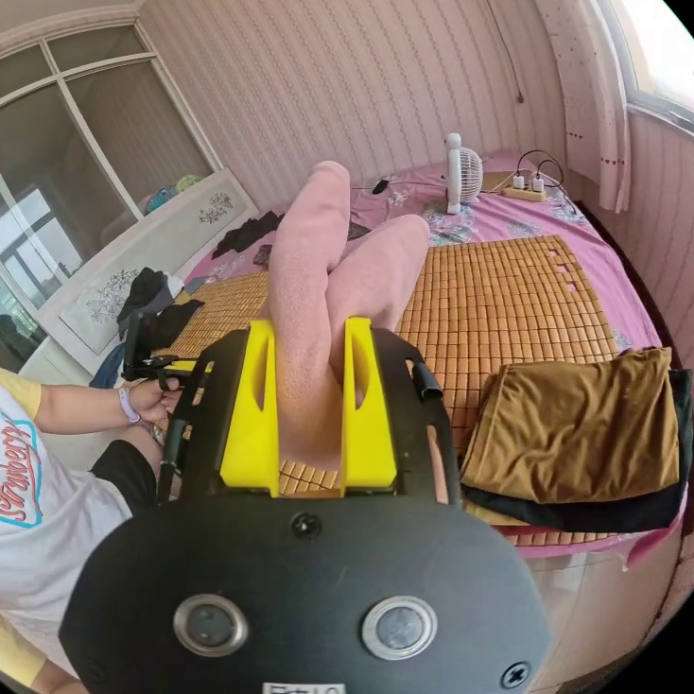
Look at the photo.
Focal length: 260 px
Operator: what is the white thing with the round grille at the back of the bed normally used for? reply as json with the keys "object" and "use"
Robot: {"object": "small fan", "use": "blowing air to keep people cool"}
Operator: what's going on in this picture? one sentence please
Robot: a black and yellow gripper is holding a pink piece of fabric over a bed, with folded clothes on the bed and a person in a white and yellow t-shirt off to the left.
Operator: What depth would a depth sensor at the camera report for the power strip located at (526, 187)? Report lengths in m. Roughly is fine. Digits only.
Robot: 1.0
